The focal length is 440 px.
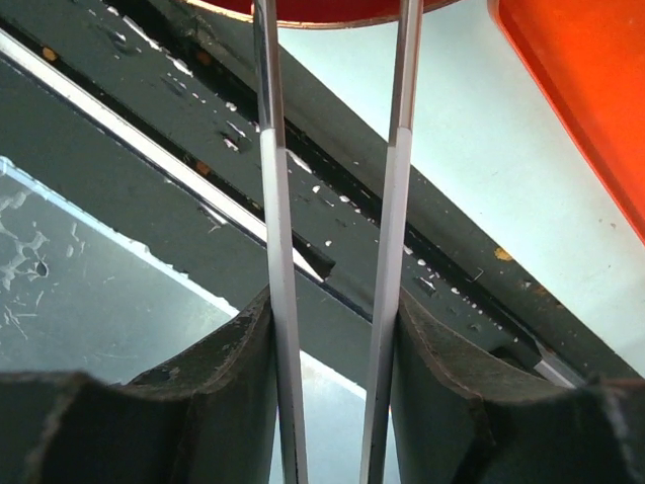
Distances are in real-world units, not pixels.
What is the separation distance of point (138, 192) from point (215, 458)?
232mm

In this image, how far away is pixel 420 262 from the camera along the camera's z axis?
0.278 meters

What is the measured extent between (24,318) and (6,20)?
21.8cm

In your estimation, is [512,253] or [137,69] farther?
[512,253]

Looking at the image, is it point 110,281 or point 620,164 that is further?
point 110,281

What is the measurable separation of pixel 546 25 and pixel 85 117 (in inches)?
9.41

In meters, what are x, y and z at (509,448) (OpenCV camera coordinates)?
(0.022, 0.024, 0.050)

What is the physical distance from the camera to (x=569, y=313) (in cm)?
30.0

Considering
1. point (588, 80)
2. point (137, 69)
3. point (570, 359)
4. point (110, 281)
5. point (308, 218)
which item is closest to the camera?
point (588, 80)

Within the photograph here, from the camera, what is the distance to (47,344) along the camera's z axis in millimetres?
355

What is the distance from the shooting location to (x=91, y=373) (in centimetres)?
37.2

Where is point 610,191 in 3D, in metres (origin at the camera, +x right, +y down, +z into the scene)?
(0.158, -0.027, 0.231)

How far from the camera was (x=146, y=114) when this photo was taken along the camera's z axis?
9.47 inches

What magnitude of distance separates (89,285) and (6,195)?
76mm

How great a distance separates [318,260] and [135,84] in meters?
0.145

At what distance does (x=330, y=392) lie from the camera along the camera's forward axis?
14.07 inches

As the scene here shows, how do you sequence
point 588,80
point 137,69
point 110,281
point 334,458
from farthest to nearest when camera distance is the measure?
point 334,458
point 110,281
point 137,69
point 588,80

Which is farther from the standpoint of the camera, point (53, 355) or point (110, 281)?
point (53, 355)

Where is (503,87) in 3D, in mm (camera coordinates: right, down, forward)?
(91, -77, 214)

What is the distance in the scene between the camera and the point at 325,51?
0.214 metres

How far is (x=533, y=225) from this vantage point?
257 mm

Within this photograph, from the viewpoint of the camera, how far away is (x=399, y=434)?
0.370 feet

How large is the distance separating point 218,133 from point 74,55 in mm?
79
